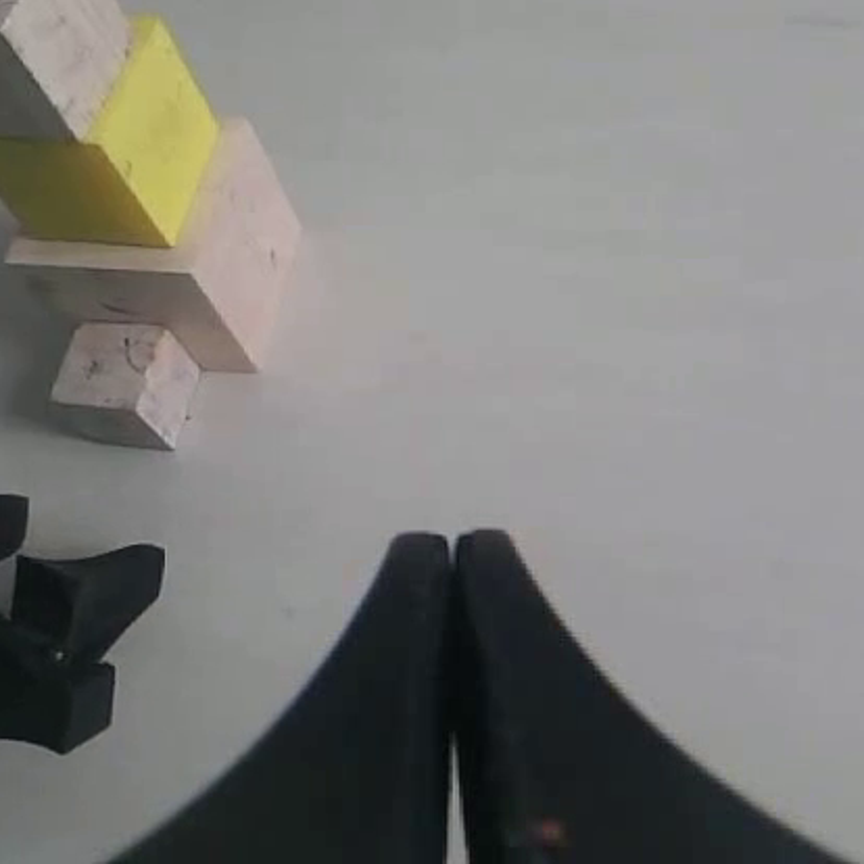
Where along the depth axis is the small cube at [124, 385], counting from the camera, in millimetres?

It's about 416 millimetres away.

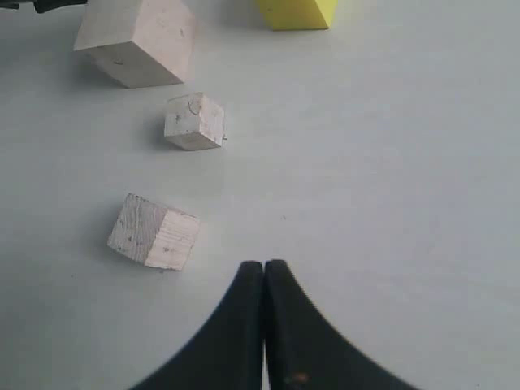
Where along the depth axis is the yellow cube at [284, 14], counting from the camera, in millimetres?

It's about 358 millimetres away.

